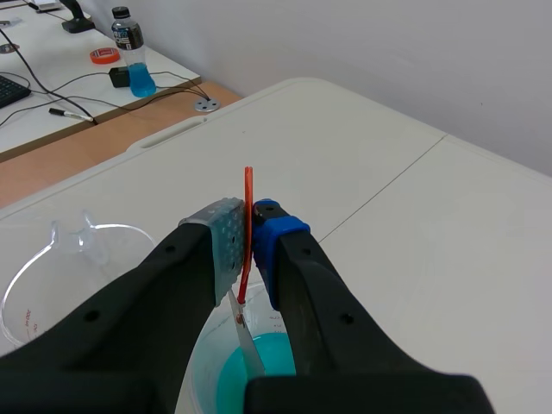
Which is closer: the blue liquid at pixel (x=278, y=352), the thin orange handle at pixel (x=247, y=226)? the thin orange handle
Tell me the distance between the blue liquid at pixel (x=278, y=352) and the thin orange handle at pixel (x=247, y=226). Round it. about 0.15 metres
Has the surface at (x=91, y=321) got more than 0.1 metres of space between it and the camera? nope
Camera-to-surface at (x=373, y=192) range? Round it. about 0.40 metres
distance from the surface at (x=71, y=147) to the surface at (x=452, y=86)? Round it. about 0.83 metres
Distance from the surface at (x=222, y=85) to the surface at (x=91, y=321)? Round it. about 1.04 metres
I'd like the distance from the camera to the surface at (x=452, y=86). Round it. about 0.55 metres
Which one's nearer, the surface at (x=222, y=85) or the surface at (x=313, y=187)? the surface at (x=313, y=187)
